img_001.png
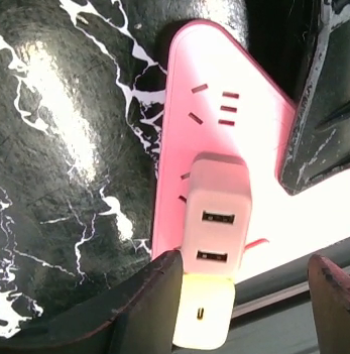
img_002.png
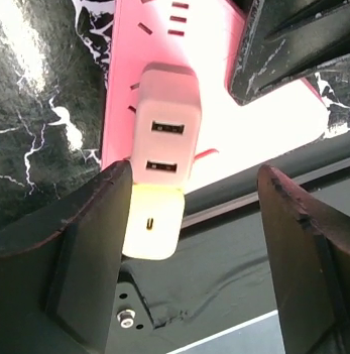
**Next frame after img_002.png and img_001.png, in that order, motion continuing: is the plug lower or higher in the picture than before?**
Lower.

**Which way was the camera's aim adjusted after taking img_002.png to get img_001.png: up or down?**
Up.

